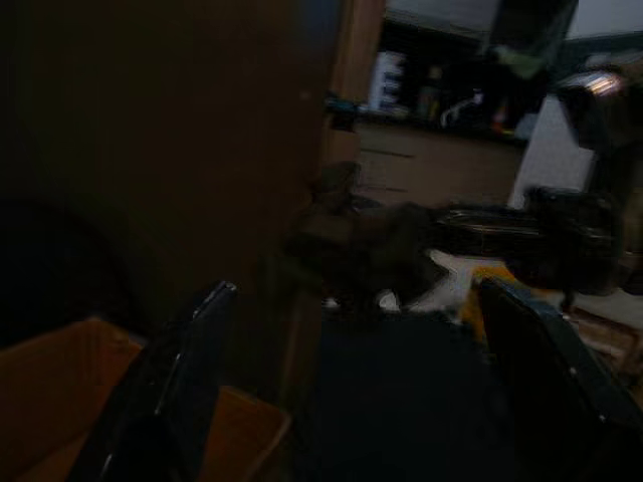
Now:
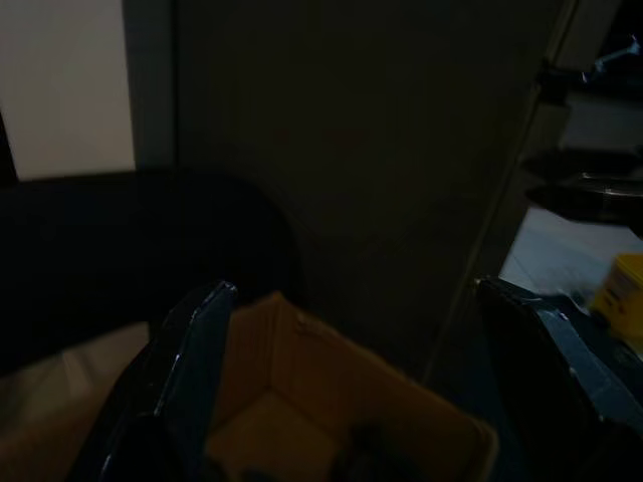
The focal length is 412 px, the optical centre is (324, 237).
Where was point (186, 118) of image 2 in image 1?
out of view
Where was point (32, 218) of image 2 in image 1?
out of view
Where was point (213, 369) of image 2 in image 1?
on the gripper
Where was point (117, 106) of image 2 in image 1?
out of view
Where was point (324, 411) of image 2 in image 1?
hidden
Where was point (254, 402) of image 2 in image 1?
[79, 436]
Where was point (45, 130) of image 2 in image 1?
out of view
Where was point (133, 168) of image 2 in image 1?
out of view
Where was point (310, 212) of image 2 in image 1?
[139, 236]
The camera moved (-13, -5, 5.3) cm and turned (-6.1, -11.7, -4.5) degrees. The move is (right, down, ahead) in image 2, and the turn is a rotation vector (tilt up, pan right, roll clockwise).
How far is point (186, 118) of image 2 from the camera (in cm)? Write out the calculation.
In image 1: out of view, so can't triangulate
Depth by eye ≈ 58.5 cm
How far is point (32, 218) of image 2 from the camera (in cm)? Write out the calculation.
In image 1: out of view, so can't triangulate
Depth by eye ≈ 40.9 cm
